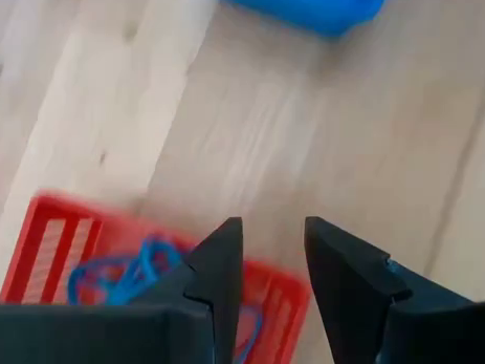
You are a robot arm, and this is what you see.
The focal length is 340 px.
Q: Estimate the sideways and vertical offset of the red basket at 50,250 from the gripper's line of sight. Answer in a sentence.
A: The horizontal and vertical correction to target the red basket at 50,250 is 4.8 inches left and 2.0 inches down.
